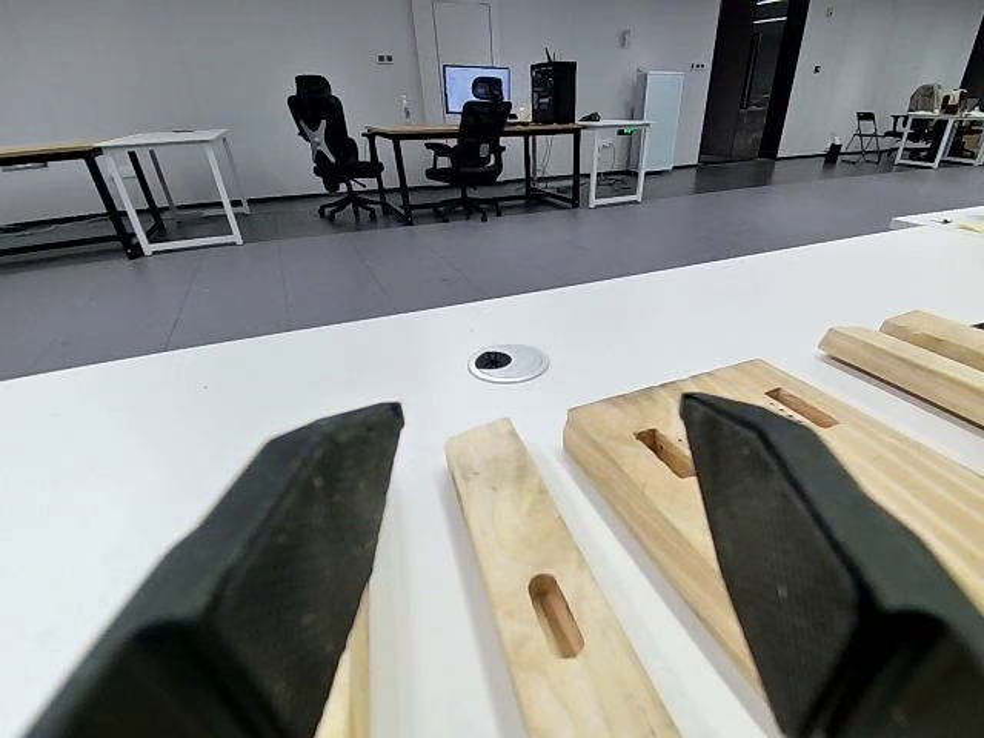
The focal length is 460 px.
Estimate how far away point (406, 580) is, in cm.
19.4
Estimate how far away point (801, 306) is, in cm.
43.6
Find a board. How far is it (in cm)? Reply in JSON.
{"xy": [581, 683], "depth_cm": 14.0}
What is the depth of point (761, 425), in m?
0.072
